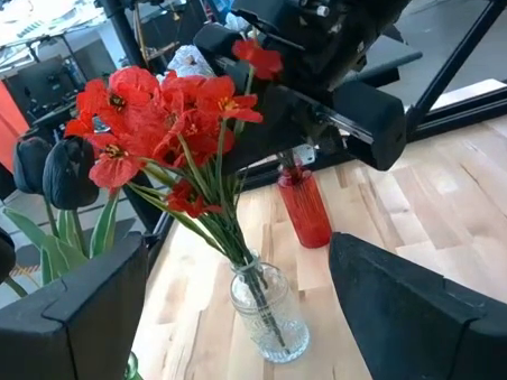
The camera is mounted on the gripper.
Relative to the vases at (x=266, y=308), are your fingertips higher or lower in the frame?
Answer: higher
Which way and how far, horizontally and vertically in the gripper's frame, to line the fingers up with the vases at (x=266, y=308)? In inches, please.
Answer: 2 inches right and 7 inches down
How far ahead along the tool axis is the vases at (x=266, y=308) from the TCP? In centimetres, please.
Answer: 19 centimetres
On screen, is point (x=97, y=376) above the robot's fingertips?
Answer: no
